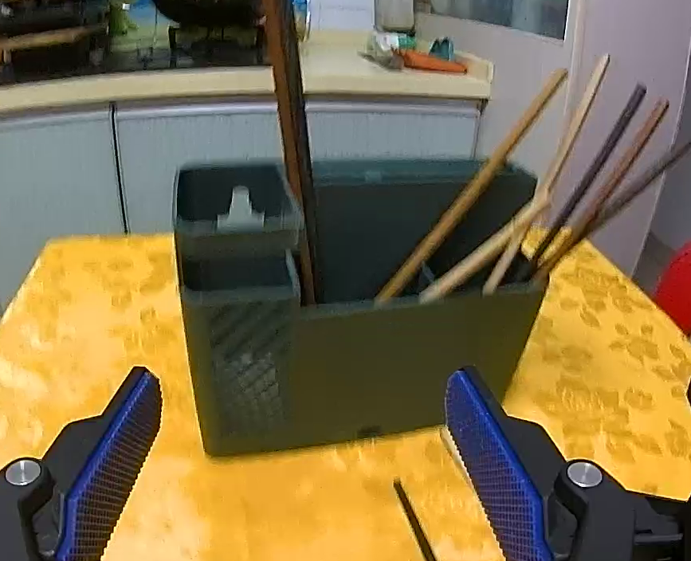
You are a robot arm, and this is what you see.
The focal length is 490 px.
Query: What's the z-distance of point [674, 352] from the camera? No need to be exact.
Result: In this image, the depth of point [674, 352] is roughly 41 centimeters.
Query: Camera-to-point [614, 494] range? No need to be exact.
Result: Along the camera's viewing axis, point [614, 494] is 7 centimeters out.
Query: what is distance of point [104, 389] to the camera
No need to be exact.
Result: From the viewpoint of this photo, point [104, 389] is 32 centimeters away.
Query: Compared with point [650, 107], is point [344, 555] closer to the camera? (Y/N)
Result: Y.
